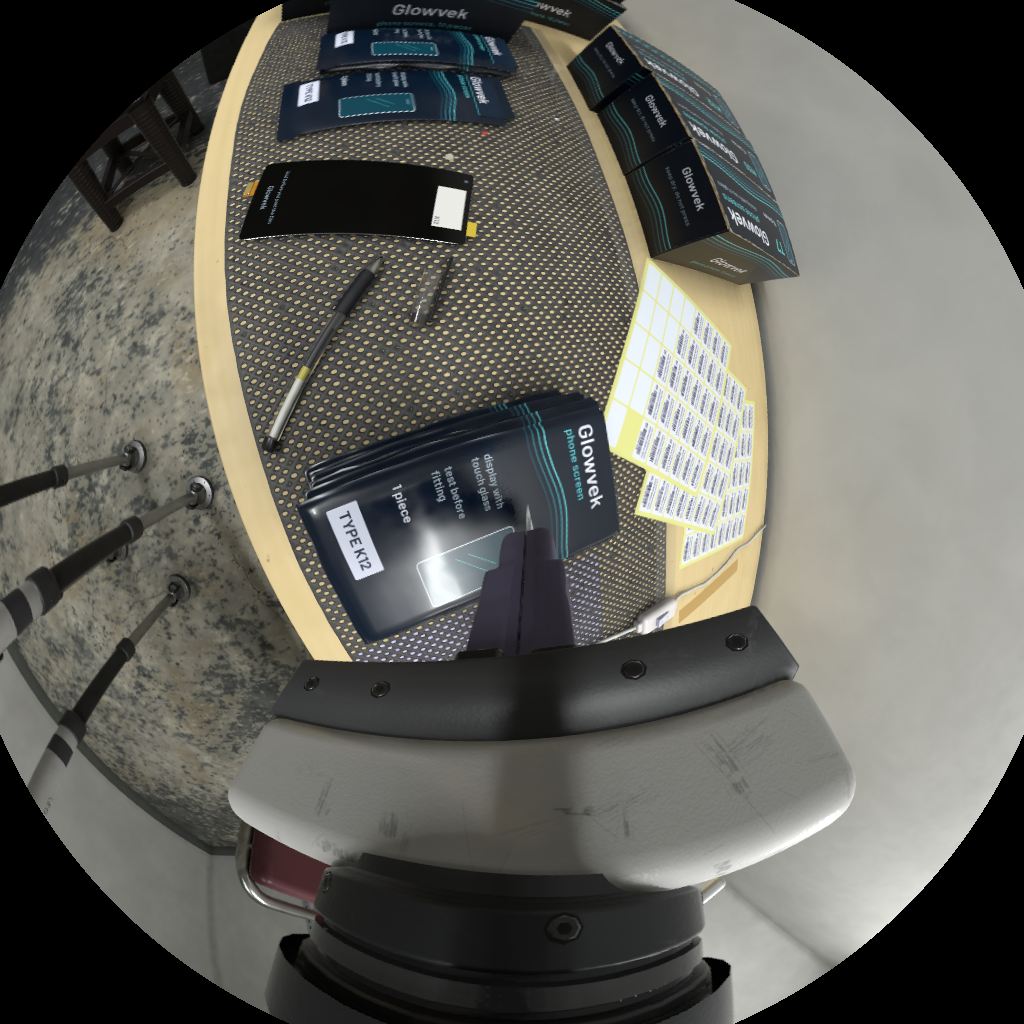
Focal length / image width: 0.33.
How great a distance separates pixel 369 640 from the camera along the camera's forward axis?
169 mm

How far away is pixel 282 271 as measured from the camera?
13.6 centimetres

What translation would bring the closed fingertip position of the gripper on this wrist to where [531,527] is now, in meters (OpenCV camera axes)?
(0.002, -0.009, 0.022)

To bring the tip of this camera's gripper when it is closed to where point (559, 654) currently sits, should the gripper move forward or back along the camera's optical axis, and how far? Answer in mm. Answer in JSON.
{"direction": "back", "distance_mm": 91}

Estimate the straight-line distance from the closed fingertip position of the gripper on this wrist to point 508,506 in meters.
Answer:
0.04

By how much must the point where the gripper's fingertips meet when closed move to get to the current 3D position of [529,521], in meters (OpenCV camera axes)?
(0.000, -0.012, 0.018)

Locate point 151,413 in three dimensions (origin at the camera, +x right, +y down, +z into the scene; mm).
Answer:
(-1034, -283, 531)

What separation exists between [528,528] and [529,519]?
0.01 m

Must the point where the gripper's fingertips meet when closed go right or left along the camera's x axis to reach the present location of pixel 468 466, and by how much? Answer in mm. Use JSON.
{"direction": "left", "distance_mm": 30}

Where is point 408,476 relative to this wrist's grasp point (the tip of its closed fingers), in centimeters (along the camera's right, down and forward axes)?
(-5.8, -3.4, 0.5)

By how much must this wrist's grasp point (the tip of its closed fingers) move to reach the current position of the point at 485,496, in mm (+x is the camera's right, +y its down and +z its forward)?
(-22, -25, 25)

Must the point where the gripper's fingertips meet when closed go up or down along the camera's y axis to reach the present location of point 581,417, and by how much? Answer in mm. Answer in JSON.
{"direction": "up", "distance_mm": 73}

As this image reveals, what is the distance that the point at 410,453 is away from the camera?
0.17 metres

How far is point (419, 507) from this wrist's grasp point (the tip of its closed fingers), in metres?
0.06

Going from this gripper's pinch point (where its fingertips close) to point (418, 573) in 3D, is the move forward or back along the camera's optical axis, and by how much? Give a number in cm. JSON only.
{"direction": "forward", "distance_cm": 1.9}

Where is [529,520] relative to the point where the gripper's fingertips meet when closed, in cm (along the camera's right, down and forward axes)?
(0.0, -1.3, 1.9)

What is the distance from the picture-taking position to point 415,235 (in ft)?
0.53

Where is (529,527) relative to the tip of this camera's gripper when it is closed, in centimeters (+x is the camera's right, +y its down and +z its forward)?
(0.0, -0.9, 1.2)
